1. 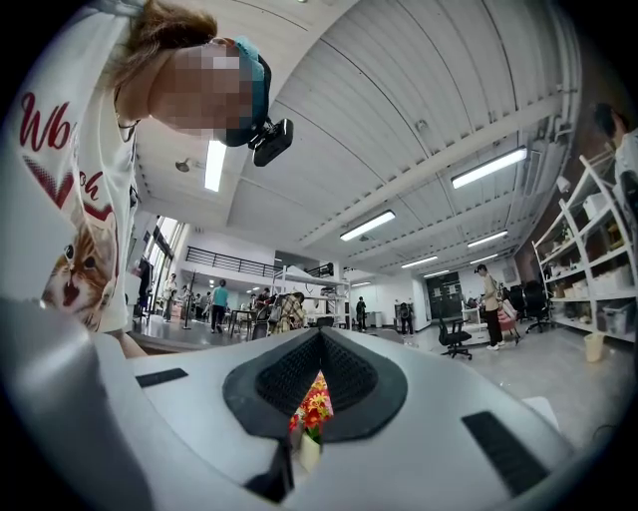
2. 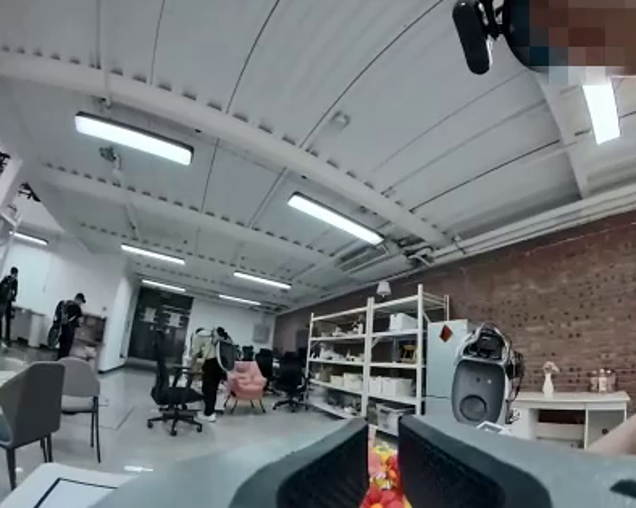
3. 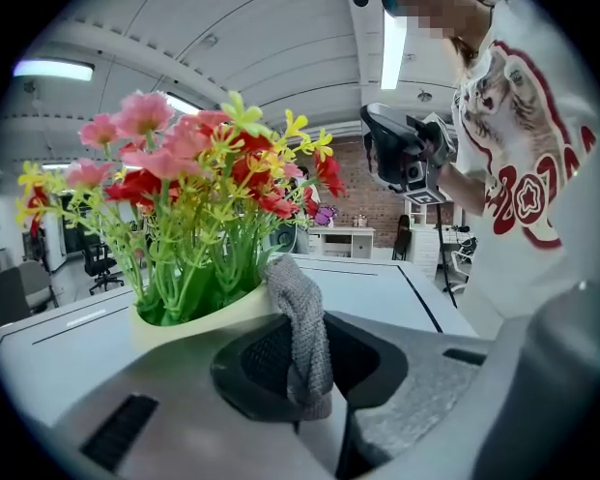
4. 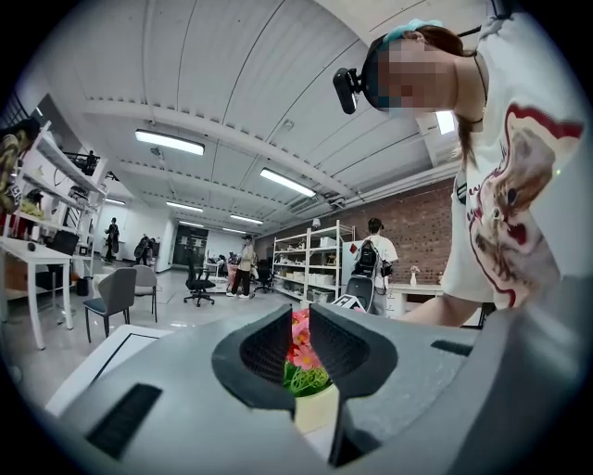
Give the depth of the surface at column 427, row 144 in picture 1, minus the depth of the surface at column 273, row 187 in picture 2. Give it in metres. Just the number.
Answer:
-1.66
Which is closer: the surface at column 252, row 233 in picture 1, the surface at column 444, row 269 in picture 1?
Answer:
surface at column 252, row 233 in picture 1
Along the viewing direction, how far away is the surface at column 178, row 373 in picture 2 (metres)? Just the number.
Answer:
2.86
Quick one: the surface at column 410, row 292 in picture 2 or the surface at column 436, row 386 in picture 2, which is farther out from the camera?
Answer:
surface at column 410, row 292 in picture 2
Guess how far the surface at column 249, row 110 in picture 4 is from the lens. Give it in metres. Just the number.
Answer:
1.50
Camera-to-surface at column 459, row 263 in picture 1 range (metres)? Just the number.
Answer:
4.30
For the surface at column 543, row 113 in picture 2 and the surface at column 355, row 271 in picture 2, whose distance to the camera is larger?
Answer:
surface at column 355, row 271 in picture 2
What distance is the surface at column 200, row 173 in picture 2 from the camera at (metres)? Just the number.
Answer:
3.04
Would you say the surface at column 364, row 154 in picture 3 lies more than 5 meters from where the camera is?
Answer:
No.
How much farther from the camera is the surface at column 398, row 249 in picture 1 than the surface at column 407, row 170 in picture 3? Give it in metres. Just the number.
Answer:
4.35
